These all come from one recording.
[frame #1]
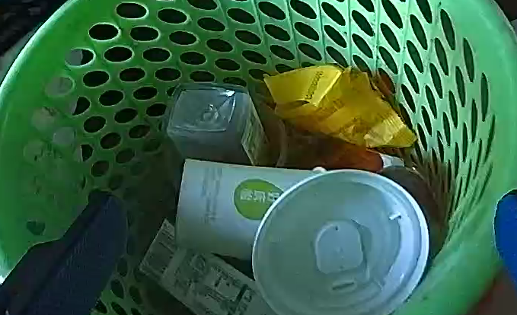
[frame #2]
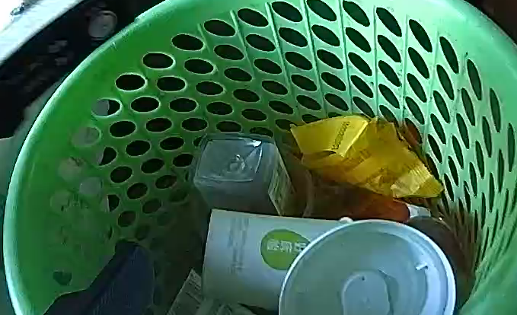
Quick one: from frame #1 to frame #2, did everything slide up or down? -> down
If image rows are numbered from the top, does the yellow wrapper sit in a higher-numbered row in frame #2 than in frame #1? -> yes
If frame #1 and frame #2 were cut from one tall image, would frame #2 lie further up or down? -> up
